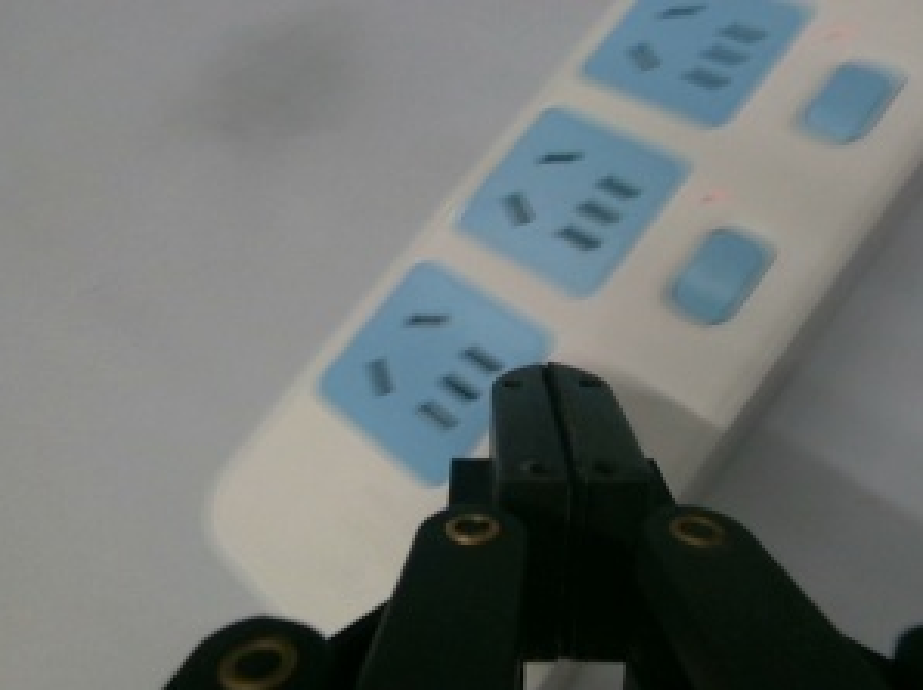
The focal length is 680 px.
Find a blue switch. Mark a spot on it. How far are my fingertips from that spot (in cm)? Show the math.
Where the fingertips would meet: at (529, 410), depth ≈ 11.2 cm
Blue switch: at (853, 100), depth ≈ 12.1 cm
Forward = object depth - fingertip depth = 12.1 - 11.2 = 0.9 cm
Right of the fingertips ≈ 5.9 cm
Down from the fingertips ≈ -5.5 cm
Distance = sqrt(forward^2 + right^2 + down^2) = sqrt(0.9^2 + 5.9^2 + (-5.5)^2) = 8.1 cm
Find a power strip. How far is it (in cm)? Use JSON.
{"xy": [633, 252], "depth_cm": 12.0}
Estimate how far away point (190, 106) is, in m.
0.214
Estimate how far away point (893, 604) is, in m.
0.114
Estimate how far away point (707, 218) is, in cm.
11.9
